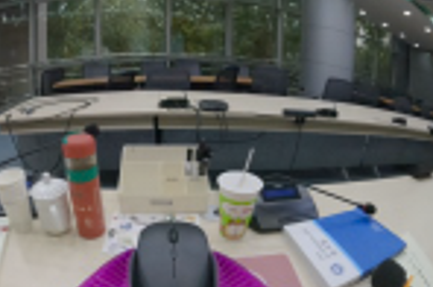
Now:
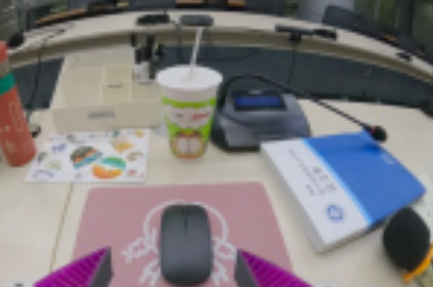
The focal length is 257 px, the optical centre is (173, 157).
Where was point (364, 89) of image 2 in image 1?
[362, 158]
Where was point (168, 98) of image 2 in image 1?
[225, 197]
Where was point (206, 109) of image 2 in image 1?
[251, 205]
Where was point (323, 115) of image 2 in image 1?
[327, 201]
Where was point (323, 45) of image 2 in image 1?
[324, 124]
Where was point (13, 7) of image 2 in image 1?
[29, 64]
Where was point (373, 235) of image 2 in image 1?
[364, 281]
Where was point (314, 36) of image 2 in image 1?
[317, 117]
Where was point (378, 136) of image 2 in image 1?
[369, 210]
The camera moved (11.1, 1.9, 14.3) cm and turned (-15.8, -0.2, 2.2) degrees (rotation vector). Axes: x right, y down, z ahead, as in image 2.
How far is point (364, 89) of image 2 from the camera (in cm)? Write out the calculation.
Same point in image 1: (362, 158)
Lens distortion: too large to triangulate
Estimated depth ≈ 205.7 cm
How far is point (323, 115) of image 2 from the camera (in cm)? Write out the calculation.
Same point in image 1: (327, 201)
Lens distortion: too large to triangulate
Estimated depth ≈ 53.9 cm
